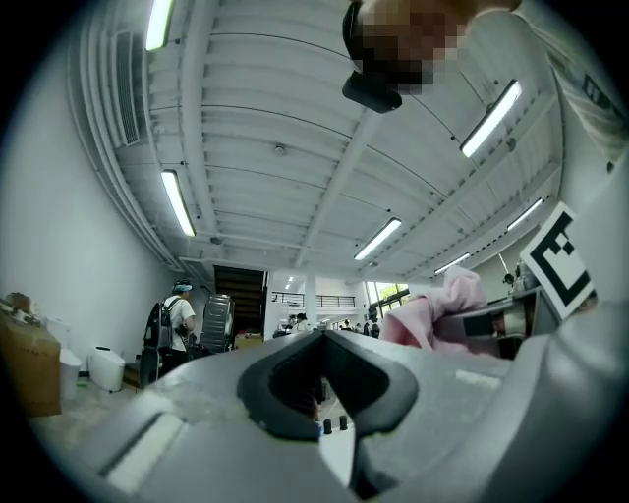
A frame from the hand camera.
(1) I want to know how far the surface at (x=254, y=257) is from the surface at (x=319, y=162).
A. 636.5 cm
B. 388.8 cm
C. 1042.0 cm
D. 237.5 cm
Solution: D
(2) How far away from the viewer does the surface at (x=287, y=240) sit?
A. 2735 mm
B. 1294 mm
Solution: A
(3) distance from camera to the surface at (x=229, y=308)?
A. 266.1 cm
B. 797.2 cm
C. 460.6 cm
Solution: A
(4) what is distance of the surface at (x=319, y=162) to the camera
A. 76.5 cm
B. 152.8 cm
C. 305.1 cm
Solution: B
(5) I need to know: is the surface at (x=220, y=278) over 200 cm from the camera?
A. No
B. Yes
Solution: B
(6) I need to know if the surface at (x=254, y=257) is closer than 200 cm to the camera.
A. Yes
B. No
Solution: B
